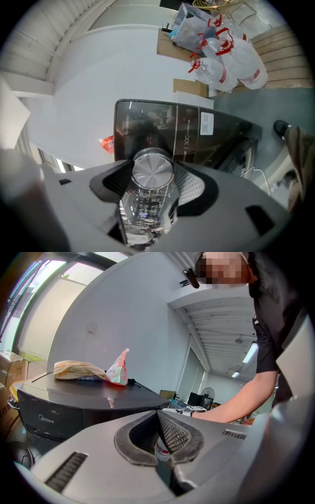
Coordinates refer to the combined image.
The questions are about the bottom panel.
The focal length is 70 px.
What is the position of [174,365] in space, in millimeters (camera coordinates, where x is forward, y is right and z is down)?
(1703, 420, -274)

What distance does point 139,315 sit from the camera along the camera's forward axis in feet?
2.827

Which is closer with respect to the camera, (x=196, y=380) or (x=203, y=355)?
(x=203, y=355)

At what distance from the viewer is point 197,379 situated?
363.2 cm

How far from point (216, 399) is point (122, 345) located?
541.5 cm

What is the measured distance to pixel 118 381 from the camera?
365 millimetres

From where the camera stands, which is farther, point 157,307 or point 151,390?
point 157,307

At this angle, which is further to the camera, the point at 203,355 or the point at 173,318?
the point at 203,355

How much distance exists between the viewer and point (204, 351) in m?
2.820

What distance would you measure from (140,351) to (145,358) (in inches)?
5.22

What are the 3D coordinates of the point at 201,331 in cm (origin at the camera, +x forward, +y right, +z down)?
(187.6, 136.9, -139.1)

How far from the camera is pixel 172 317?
1301mm

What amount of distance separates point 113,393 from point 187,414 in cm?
30.4

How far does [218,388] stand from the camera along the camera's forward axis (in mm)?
3889

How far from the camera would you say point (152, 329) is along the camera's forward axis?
1065mm

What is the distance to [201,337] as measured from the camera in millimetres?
2135

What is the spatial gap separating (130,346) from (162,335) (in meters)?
0.644
